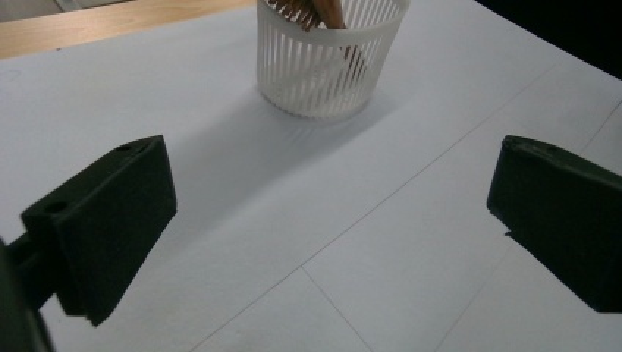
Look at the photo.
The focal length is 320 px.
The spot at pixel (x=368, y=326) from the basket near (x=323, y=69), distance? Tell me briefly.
~18.6 centimeters

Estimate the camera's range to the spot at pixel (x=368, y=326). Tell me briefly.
I'd say 19.8 centimeters.

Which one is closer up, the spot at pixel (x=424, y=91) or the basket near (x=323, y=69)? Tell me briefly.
Should be the basket near (x=323, y=69).

